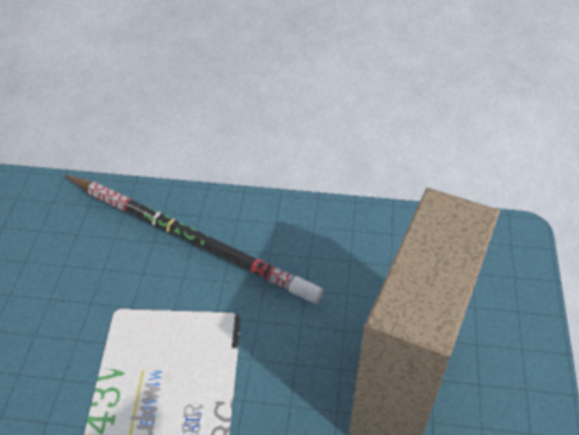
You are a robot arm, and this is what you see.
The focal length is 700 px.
- Which object has the greater depth, the box at (418, 322) or the pencil at (203, 242)?
- The pencil is further.
- In three-dimensional space, how far apart are the card at (161, 417) and pixel (70, 237)?
- 104 millimetres or so.
- I want to know how far the card at (161, 417) is from the camera.
- Around 264 millimetres.
- Pixel (533, 293) — depth?
- 301 millimetres.
